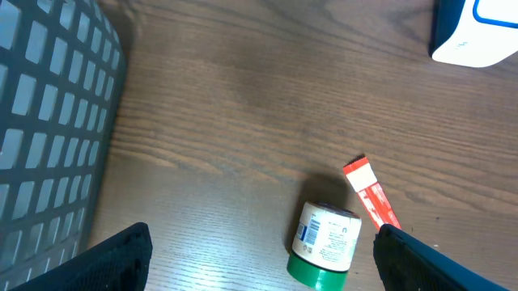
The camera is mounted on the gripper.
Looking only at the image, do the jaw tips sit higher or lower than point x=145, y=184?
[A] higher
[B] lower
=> [B]
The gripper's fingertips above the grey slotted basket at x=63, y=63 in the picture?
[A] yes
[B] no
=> [B]
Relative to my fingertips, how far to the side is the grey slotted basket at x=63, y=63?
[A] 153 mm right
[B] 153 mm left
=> [B]
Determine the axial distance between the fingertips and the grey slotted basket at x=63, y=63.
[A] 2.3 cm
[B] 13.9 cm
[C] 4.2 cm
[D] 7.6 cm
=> [B]
